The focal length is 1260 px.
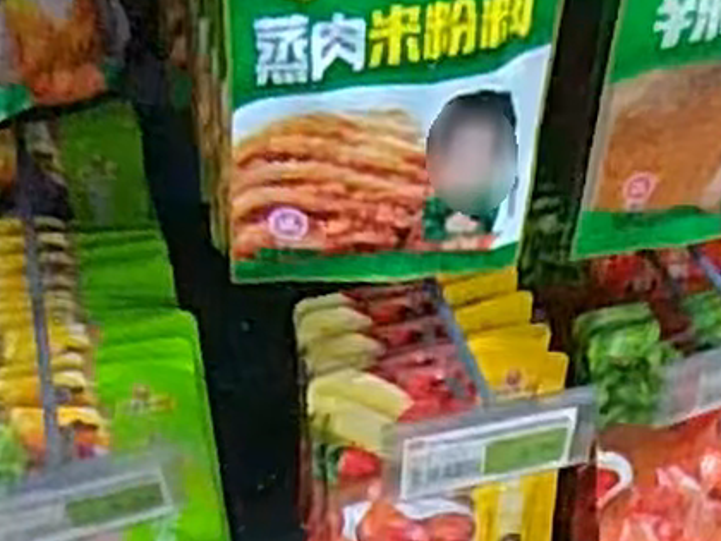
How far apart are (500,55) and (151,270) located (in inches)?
9.77

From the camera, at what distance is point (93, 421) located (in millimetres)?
583

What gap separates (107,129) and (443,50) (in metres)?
0.305

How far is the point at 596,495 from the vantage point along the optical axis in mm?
653

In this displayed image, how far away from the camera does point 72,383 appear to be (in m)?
0.593

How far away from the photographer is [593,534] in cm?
67.6

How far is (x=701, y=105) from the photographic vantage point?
547 mm

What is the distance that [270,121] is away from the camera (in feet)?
1.670

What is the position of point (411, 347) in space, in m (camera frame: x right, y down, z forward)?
(0.026, 0.038, 0.617)

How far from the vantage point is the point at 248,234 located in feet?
1.763

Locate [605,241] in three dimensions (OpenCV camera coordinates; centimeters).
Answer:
(11.3, -1.3, 57.3)

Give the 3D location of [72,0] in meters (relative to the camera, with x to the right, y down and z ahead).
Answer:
(-0.137, -0.129, 0.623)

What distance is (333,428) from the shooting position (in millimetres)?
606

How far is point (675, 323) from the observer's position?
0.627 meters
